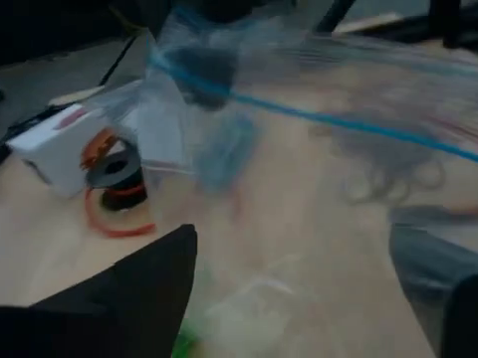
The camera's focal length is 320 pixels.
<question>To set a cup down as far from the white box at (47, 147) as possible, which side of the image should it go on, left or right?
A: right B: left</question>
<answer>A</answer>
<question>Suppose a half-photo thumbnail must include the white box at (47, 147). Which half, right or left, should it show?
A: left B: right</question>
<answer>A</answer>
